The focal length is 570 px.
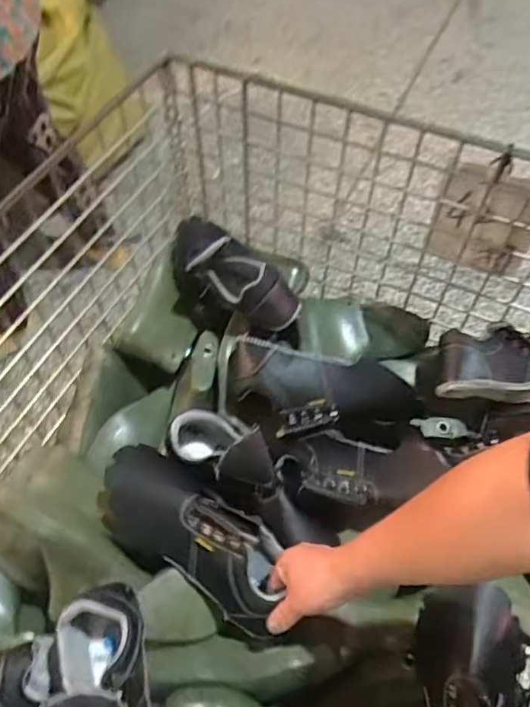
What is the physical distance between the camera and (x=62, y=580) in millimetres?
691

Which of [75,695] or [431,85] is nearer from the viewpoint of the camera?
[75,695]

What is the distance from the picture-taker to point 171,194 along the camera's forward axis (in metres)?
1.01

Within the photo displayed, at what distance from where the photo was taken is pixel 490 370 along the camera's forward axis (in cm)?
84.5

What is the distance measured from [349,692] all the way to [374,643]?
0.07m

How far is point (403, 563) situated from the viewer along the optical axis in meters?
0.48

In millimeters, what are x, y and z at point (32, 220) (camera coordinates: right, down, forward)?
(-539, -308, 1321)

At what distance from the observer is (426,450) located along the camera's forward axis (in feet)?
2.50

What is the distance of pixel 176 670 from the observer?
0.69 m

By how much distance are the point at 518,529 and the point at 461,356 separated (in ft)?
1.50

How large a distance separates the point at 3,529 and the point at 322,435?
44.9cm

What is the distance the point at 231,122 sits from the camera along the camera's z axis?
84.3cm

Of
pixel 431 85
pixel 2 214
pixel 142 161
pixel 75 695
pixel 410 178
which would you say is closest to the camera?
pixel 75 695

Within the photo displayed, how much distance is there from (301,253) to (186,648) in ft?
2.09

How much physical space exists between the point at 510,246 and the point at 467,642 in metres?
0.53

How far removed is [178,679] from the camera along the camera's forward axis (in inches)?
27.17

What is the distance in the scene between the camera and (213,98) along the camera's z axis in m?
0.82

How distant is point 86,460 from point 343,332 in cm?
44.9

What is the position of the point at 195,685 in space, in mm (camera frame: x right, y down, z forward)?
(-85, 404, 685)

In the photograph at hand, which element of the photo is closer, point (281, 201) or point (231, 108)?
point (231, 108)

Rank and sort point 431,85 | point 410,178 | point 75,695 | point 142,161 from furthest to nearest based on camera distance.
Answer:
point 431,85 → point 142,161 → point 410,178 → point 75,695

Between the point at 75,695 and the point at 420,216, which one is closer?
the point at 75,695

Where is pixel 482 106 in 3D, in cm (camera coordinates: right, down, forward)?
(85.7, -97.4, 229.5)
